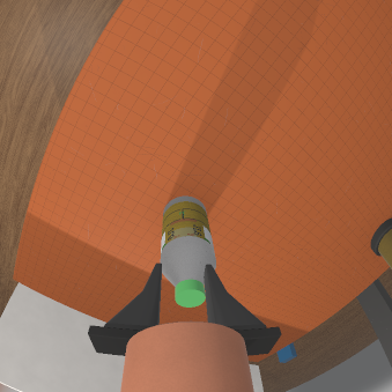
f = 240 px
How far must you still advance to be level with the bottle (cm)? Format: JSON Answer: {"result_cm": 7.6}
